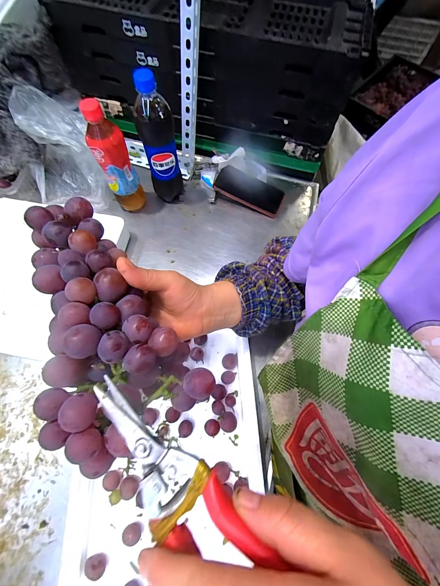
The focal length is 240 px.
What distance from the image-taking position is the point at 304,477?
0.745 ft

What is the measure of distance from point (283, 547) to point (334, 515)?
0.153 m

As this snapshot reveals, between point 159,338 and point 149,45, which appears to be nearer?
point 159,338

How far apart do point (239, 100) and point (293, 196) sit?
237 millimetres

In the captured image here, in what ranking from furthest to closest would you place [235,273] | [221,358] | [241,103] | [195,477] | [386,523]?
[241,103]
[221,358]
[235,273]
[386,523]
[195,477]

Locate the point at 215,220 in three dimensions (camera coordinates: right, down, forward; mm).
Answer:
(-12, -169, 569)

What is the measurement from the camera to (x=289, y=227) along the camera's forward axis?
57.0 cm

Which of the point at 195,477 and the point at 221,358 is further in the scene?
the point at 221,358

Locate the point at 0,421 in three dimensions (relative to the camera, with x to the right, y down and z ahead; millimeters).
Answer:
(-364, 214, 403)

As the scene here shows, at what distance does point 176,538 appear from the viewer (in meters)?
0.135

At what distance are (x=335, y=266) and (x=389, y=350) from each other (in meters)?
0.082

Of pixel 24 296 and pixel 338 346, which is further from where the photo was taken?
pixel 24 296

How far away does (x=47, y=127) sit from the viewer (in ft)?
1.472

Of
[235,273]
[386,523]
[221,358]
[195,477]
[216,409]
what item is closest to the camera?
[195,477]

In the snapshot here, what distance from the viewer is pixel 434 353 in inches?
6.04

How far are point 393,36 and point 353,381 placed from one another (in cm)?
270.8

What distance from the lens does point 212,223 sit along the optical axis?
1.855 ft

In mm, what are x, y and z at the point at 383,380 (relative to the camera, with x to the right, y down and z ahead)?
(107, 57, 159)

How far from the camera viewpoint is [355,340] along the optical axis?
182 mm

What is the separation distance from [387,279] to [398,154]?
0.274 ft

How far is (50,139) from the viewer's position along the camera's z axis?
445mm

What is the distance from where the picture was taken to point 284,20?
44.9 centimetres

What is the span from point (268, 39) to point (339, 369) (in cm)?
54.9
